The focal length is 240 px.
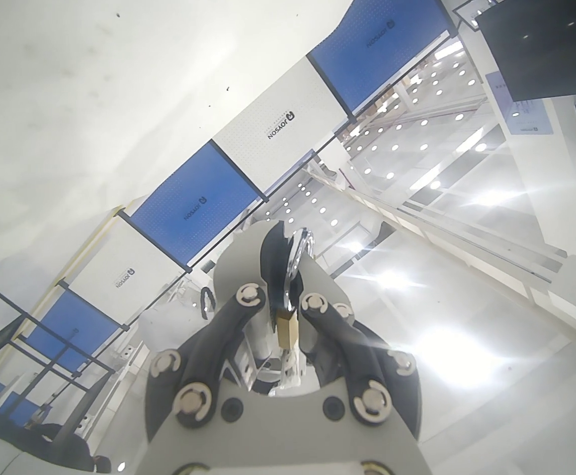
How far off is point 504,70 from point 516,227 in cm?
377.4

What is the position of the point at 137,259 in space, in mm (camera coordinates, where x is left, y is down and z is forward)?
(2107, 301, 3327)

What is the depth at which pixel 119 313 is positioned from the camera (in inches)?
141.63

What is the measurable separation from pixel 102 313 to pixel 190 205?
7.404 ft

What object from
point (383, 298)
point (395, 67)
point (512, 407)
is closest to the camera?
point (395, 67)

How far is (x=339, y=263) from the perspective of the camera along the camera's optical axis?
795.9cm

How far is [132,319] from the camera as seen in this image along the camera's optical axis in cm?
365.1

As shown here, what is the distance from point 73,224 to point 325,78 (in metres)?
3.120

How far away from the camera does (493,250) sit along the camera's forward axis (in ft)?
15.100

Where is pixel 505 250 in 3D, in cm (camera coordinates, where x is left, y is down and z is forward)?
(-426.3, 25.1, 444.8)

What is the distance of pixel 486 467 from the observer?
3.573 m

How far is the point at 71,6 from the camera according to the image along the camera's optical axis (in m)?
0.093

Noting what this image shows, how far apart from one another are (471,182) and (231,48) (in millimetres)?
6532

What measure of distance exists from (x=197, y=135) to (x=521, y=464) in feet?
20.700

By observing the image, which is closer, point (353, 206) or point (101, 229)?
point (101, 229)

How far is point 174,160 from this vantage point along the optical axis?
507 mm

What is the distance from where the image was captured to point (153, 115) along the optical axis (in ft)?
0.809

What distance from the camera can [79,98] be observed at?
5.76 inches

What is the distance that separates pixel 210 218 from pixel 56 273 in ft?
7.008

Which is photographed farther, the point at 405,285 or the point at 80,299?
the point at 405,285

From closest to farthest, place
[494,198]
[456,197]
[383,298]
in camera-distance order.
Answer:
[494,198], [456,197], [383,298]

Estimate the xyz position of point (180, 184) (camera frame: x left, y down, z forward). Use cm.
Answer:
(136.8, -67.1, 307.4)

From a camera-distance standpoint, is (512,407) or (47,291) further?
(512,407)
